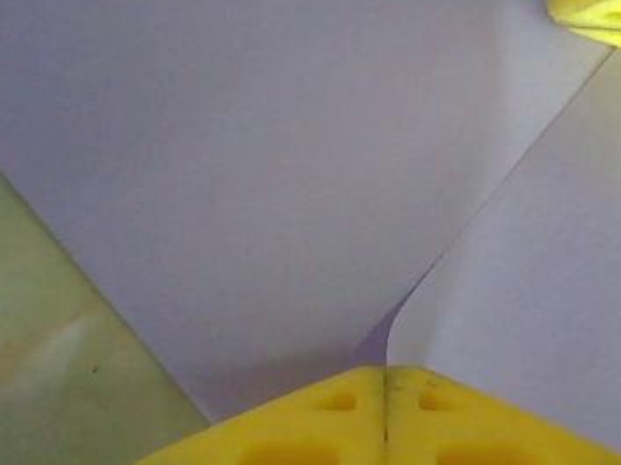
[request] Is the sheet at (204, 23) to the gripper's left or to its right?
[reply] Left, as far as I can tell.
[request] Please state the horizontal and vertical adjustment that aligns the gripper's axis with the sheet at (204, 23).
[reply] Shift 3.0 centimetres to the left and 3.6 centimetres up.
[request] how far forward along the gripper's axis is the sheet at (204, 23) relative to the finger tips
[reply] 3.6 centimetres in the pointing direction.
